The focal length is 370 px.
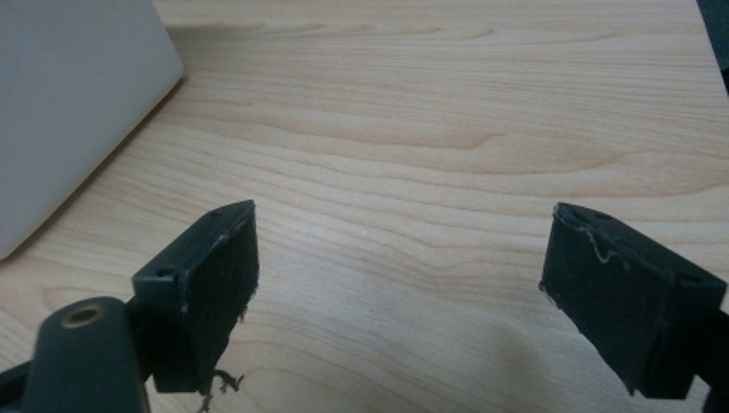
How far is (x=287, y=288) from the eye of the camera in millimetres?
135

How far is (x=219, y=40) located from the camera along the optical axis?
10.85 inches

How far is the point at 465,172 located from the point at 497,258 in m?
0.043

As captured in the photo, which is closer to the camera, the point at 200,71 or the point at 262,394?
the point at 262,394

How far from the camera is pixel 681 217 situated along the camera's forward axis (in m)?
0.131

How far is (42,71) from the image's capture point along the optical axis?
0.523 ft

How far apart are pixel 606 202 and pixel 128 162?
0.736ft

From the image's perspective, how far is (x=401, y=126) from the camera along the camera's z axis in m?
0.183

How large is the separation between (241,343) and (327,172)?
3.14 inches

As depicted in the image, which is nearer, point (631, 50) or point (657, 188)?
point (657, 188)

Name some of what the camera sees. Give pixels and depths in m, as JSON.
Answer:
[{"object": "box", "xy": [69, 104], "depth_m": 0.172}]

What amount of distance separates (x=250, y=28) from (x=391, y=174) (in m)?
0.195

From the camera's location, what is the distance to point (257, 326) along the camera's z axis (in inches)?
5.03

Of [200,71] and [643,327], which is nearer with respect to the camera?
[643,327]

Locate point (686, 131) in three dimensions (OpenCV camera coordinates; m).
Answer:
(0.136, -0.032, 0.155)

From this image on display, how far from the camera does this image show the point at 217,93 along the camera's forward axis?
22.6 centimetres

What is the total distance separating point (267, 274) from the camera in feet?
0.460

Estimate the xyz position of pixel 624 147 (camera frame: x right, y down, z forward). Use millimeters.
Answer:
(110, -25, 155)
